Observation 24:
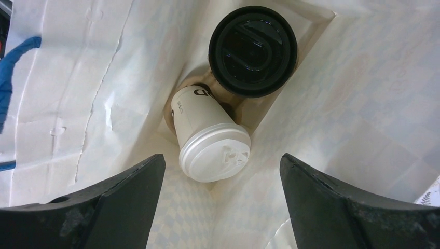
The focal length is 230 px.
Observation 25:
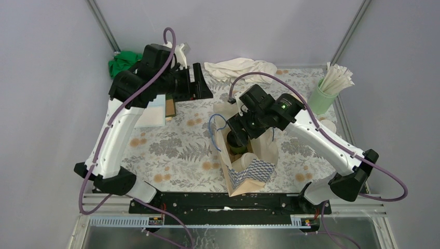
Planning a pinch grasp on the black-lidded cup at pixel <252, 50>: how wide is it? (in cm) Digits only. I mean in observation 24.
8.5
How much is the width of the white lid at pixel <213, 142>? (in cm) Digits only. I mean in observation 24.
8.6
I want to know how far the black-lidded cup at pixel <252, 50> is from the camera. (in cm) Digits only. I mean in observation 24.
21.5
